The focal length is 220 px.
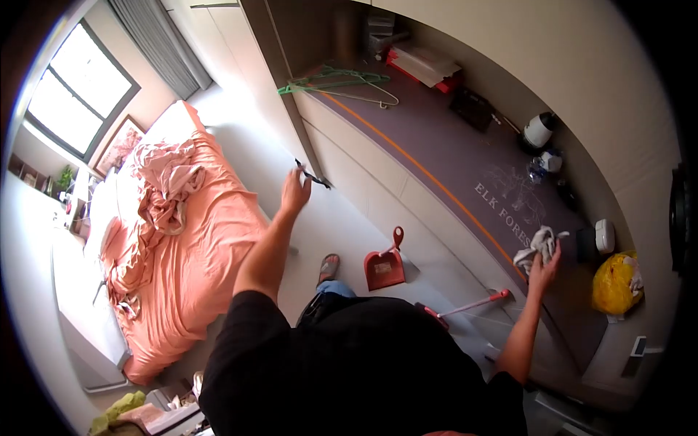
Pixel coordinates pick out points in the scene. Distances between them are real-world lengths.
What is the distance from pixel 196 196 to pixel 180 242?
11.45 inches

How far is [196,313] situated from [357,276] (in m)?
1.055

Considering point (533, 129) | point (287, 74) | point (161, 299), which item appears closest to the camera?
point (533, 129)

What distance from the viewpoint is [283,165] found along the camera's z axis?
5.576 feet

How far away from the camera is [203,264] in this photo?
3.339 ft

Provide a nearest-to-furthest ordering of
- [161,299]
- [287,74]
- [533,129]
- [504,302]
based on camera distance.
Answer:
[533,129] < [504,302] < [287,74] < [161,299]

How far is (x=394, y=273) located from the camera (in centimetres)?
137.9

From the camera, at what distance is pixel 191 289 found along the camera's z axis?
3.204 feet

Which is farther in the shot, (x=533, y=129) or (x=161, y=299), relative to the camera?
(x=161, y=299)

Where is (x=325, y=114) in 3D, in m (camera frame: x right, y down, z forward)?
(-0.066, -0.356, 0.691)

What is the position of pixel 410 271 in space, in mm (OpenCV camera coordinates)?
(415, 328, 1377)

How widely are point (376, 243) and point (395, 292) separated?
19.29 inches

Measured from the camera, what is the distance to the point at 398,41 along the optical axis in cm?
61.0

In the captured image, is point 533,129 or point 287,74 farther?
point 287,74

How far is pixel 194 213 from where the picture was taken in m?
1.086

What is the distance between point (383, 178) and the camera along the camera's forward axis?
2.438 ft

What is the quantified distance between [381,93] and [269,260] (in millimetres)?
601

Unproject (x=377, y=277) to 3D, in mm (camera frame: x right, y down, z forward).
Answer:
(204, 357, 1371)

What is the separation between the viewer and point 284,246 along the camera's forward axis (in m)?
0.504

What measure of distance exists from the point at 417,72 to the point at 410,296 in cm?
124.5

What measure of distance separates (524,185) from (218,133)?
2.307 meters

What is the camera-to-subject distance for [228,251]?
40.24 inches

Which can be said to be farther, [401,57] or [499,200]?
[401,57]
